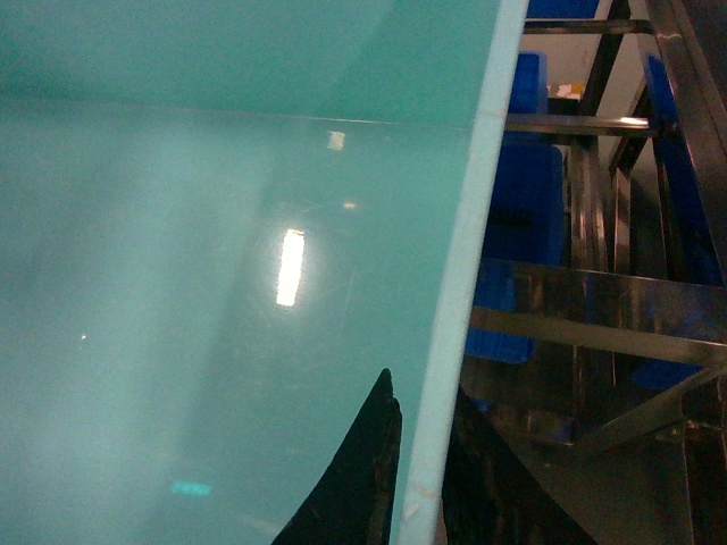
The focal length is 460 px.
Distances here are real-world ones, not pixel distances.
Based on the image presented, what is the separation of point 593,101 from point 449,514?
3.453 ft

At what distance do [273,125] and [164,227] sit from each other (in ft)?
0.19

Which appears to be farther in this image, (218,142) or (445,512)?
(218,142)

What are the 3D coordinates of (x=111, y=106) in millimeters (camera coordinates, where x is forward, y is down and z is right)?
(197, -77, -113)

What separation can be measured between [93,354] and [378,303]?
4.36 inches

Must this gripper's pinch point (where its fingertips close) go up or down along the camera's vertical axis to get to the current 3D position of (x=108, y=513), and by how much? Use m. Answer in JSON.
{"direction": "down", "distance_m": 0.057}

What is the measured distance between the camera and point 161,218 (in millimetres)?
181

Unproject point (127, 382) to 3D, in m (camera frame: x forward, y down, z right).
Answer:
(0.168, 0.036, -0.090)

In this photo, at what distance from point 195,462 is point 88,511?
0.144 feet

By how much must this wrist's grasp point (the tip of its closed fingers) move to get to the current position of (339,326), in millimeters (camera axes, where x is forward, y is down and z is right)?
(57, -8, -20)

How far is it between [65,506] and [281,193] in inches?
5.36

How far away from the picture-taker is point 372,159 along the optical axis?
170mm

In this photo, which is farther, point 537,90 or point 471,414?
point 537,90

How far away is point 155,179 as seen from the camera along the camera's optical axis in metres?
0.18

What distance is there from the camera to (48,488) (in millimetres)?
164

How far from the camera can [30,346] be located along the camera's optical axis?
0.584ft

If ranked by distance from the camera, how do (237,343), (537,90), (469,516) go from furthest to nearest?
1. (537,90)
2. (237,343)
3. (469,516)

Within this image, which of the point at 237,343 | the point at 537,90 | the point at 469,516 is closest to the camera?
the point at 469,516

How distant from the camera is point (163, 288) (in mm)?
174

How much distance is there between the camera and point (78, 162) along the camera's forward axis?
0.636 ft

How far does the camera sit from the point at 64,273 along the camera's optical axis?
0.601 feet

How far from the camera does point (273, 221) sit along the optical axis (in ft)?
0.56

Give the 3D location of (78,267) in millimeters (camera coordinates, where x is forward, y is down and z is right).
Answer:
(183, -7, -118)

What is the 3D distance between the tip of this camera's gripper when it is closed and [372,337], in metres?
0.06

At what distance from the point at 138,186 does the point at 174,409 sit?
91 millimetres

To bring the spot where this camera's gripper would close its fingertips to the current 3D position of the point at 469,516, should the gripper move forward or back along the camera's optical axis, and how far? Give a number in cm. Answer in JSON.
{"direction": "back", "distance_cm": 2.7}

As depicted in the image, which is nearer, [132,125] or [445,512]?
[445,512]
